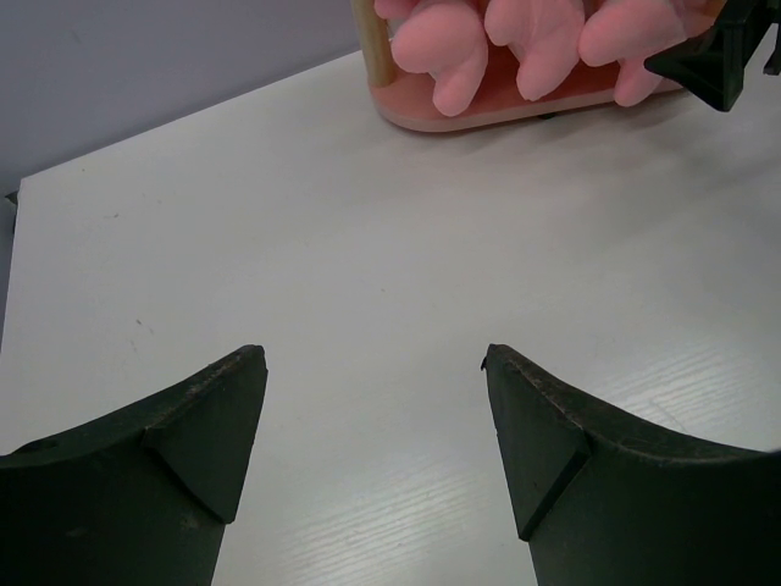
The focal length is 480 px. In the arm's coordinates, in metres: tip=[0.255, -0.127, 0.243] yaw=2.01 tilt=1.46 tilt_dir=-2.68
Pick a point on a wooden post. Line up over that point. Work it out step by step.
Wooden post: pixel (372, 29)
Spot straight below the gripper: (444, 490)
Gap right in the image ≈ -0.035 m
Gap up in the image ≈ 0.406 m
Image right, in the arm's axes = (cos(yaw), sin(yaw)) = (cos(2.01), sin(2.01)) = (-0.425, 0.905)
Image up, in the arm's axes = (-sin(yaw), cos(yaw)) = (-0.905, -0.425)
Move = gap right · image right + gap up · image up = -0.035 · (-0.425, 0.905) + 0.406 · (-0.905, -0.425) = (-0.353, -0.204) m
Goal = tip + move = (0.255, -0.127) + (-0.353, -0.204) = (-0.098, -0.331) m
Distance to move = √((-0.353)² + (-0.204)²) = 0.408 m
Lined up before the move (within 0.02 m)? 0.408 ≥ 0.02, so no
